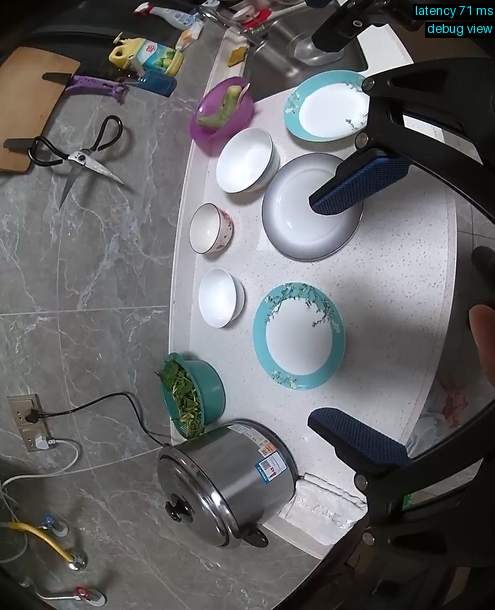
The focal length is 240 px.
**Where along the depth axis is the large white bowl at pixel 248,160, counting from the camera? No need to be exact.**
Its depth is about 428 millimetres.

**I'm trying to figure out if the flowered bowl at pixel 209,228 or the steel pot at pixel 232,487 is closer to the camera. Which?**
It's the steel pot.

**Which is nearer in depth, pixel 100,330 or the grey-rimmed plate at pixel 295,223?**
The grey-rimmed plate at pixel 295,223 is nearer the lens.

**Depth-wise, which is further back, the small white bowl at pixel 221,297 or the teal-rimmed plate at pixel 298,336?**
The small white bowl.

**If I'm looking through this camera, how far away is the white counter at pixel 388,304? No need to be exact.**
Roughly 273 millimetres.

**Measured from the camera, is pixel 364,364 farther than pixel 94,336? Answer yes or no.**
no

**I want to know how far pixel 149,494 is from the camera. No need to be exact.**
That's 410 millimetres.

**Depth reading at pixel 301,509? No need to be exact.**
333 millimetres or so.

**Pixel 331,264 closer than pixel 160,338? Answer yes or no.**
yes

